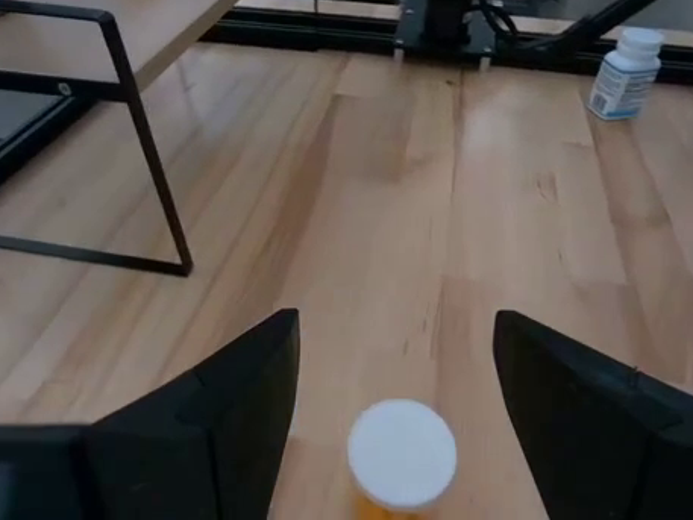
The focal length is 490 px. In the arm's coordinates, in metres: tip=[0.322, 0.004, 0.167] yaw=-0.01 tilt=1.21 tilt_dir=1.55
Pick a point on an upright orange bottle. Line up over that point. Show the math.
Upright orange bottle: at (401, 452)
Going straight down, the gripper lands: below the image
Gap right in the image ~ 0.009 m
Gap up in the image ~ 0.028 m
Image right, in the arm's axes = (cos(yaw), sin(yaw)) = (cos(-0.01), sin(-0.01)) = (1.000, -0.010)
Image up, in the arm's axes = (-sin(yaw), cos(yaw)) = (0.010, 1.000)
Move = gap right * image right + gap up * image up = 0.009 * (1.000, -0.010) + 0.028 * (0.010, 1.000) = (0.009, 0.028) m
New position = tip + move = (0.322, 0.004) + (0.009, 0.028) = (0.331, 0.032) m
Length of the move = sqrt(0.009**2 + 0.028**2) = 0.029 m
Lined up before the move (within 0.02 m)? 0.029 >= 0.02, so no
